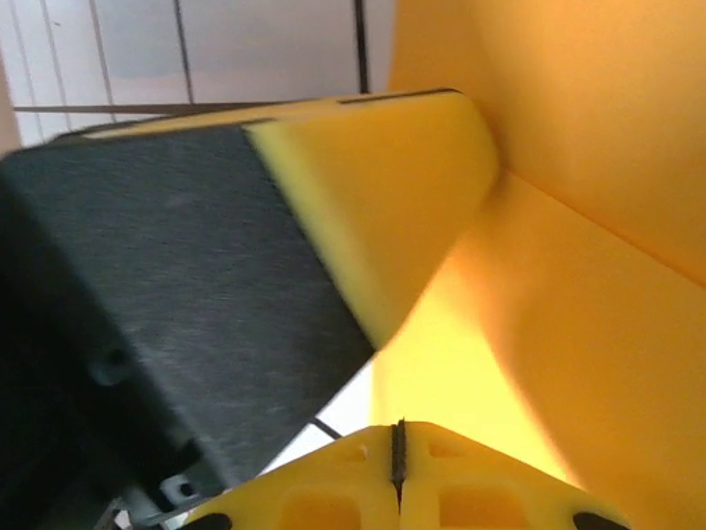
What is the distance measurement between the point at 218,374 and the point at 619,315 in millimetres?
64

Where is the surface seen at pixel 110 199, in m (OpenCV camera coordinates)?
(-0.030, -0.008, 0.071)

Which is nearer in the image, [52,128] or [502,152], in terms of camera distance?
[502,152]

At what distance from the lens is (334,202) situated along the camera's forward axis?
0.241 feet

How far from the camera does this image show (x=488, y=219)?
0.105 meters

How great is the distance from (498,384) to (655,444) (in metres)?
0.033

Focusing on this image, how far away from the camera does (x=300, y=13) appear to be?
13.7cm

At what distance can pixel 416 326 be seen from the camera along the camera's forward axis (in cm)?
13.1

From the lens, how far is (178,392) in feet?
0.256

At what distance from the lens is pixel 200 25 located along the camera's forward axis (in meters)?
0.180

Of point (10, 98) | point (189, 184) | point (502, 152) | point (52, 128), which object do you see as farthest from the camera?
point (10, 98)

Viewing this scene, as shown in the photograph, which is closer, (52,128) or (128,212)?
(128,212)

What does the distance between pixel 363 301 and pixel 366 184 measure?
16mm

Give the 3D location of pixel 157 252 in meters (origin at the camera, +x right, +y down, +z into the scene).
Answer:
(-0.025, -0.002, 0.073)

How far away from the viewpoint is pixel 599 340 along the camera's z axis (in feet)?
0.303

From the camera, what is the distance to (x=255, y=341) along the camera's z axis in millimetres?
77

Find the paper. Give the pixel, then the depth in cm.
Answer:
[638, 121], 7.8 cm
